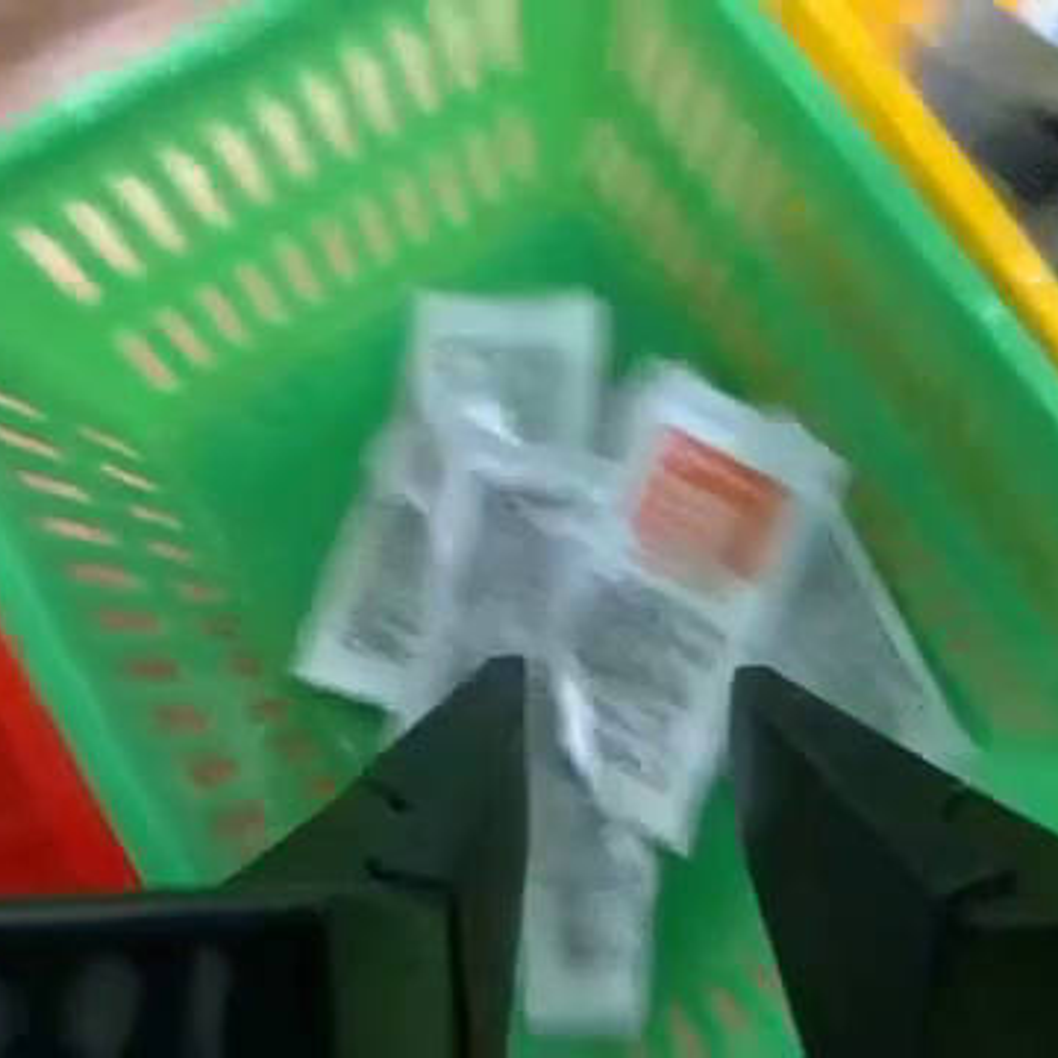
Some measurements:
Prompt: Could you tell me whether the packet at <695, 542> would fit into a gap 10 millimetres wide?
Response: Nope.

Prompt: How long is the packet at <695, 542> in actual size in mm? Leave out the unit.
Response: 59

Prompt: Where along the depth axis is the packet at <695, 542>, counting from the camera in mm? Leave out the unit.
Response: 136

